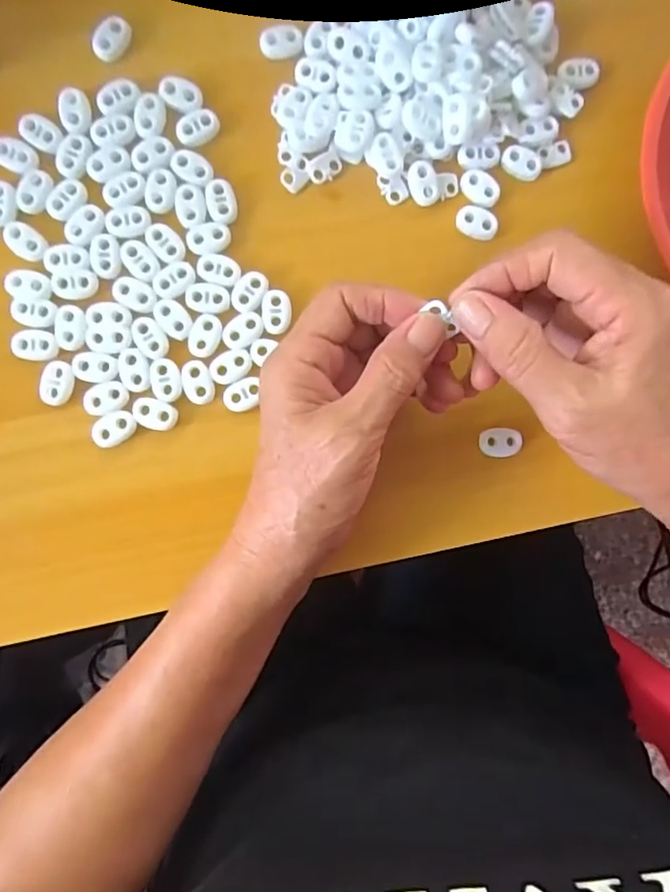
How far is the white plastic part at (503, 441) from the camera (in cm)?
30.8
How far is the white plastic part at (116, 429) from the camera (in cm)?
29.2
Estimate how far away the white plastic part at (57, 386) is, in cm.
28.9
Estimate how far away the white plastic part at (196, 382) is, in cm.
29.5
